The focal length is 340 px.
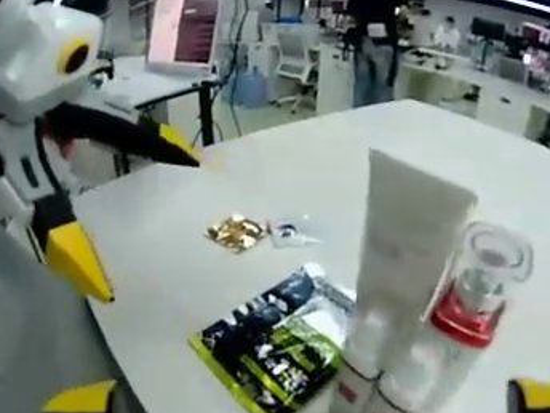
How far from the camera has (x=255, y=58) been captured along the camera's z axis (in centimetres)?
353.8

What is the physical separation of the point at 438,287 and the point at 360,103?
8.773 ft

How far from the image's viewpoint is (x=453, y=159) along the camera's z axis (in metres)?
0.644

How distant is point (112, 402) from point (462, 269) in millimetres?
155

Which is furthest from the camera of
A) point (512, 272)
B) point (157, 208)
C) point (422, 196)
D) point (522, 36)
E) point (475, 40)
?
point (475, 40)

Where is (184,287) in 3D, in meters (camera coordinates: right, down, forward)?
(-0.098, 0.084, 0.343)

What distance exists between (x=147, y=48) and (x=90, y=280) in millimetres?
907

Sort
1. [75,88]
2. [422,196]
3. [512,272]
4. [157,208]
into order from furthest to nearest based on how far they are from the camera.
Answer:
[157,208]
[75,88]
[422,196]
[512,272]

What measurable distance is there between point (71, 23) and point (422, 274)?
9.81 inches

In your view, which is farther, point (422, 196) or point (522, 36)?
point (522, 36)

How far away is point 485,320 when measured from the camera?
13.4 cm

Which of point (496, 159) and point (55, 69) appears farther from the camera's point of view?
point (496, 159)

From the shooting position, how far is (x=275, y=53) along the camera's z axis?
341.3 centimetres

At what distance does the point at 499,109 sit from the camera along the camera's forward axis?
187.0cm

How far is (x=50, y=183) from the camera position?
16.7 centimetres

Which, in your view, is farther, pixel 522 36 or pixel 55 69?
pixel 522 36

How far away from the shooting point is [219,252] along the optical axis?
0.395 metres

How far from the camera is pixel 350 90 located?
2887mm

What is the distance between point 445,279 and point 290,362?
16.0 cm

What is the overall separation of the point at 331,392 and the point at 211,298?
0.507ft

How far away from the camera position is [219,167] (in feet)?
1.964

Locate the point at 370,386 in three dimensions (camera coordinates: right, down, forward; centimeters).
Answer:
(5.2, 10.1, 16.4)

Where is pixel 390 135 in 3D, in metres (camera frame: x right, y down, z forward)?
(0.271, -0.174, 0.757)
